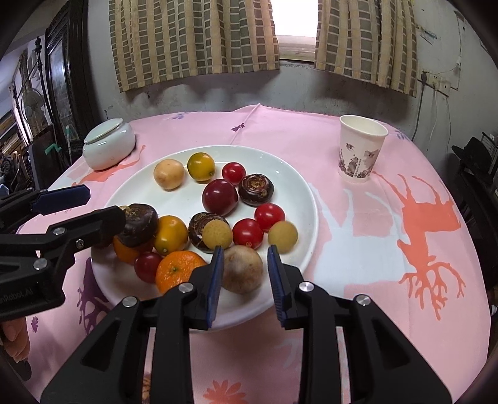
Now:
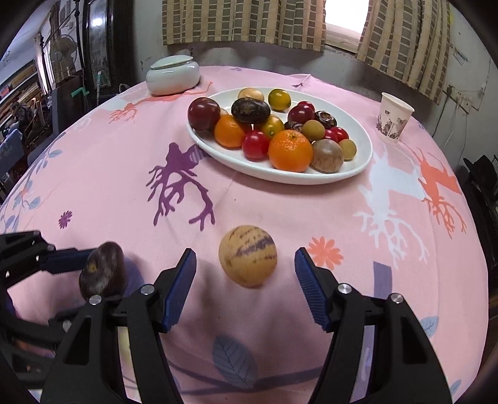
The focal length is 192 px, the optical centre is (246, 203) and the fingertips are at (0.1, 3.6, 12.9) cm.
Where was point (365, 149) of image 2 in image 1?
[310, 227]
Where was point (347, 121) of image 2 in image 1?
[290, 179]
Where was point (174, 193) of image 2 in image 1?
[90, 326]
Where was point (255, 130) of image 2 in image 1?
[148, 246]
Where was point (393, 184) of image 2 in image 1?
[355, 273]
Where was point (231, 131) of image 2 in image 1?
[125, 252]
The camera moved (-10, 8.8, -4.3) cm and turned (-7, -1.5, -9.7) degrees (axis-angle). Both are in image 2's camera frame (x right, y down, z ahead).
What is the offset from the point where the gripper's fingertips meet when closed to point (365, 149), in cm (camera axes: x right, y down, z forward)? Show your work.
Same point in image 1: (310, 227)
Lens distortion: too large to triangulate
Depth by eye ≈ 21.1 cm
Right of the camera ≈ 15.7 cm
Down from the camera ≈ -7.2 cm
Offset = (right, down, depth) − fingertips = (15.7, -7.2, 21.1) − (0.1, 3.6, 12.9) = (15.6, -10.8, 8.2) cm
If I closed now, would that point be between the fingertips? no
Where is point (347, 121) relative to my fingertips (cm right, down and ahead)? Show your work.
Same point in image 1: (290, 179)
Lens distortion: too large to triangulate
Depth by eye ≈ 25.9 cm
Right of the camera ≈ 16.4 cm
Down from the camera ≈ -13.3 cm
Offset = (right, down, depth) − fingertips = (16.4, -13.3, 25.9) − (0.1, 3.6, 12.9) = (16.3, -16.9, 13.0) cm
If I closed now, would that point be between the fingertips? no
